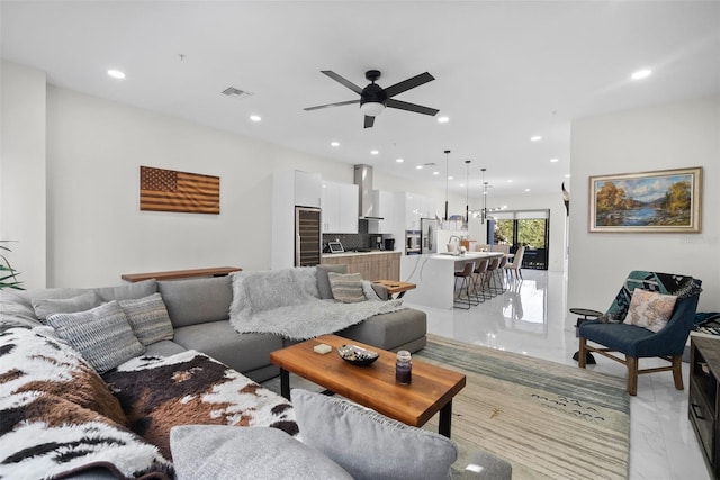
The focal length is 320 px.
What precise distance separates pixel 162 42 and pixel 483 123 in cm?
381

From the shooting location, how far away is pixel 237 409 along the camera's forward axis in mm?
1498

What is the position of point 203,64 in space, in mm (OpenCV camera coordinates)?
(-1487, -1663, 3031)

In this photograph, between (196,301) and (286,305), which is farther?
(286,305)

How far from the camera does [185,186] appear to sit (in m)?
4.55

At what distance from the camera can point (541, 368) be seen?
10.3 ft

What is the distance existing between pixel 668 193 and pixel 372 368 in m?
4.09

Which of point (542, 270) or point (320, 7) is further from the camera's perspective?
point (542, 270)

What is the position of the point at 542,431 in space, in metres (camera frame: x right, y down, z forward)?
(1.23, 1.29, 2.16)

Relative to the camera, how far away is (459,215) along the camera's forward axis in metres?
11.8

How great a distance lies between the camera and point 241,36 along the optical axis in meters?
2.58

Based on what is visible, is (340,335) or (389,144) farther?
(389,144)

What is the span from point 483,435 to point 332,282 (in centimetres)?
234

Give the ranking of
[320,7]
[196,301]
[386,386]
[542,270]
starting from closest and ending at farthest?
1. [386,386]
2. [320,7]
3. [196,301]
4. [542,270]

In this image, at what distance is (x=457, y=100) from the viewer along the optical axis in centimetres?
372

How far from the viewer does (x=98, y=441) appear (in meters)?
0.80

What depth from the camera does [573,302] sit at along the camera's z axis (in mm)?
4262

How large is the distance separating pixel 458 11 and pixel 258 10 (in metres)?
1.41

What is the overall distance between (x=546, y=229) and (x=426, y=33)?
11214 mm

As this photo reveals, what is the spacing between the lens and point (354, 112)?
4.19 metres

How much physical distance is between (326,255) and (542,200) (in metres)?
9.13

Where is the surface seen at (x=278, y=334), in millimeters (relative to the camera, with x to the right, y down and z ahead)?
(-719, 833, 2818)

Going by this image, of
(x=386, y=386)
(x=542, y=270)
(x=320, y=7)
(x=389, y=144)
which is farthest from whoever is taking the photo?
(x=542, y=270)
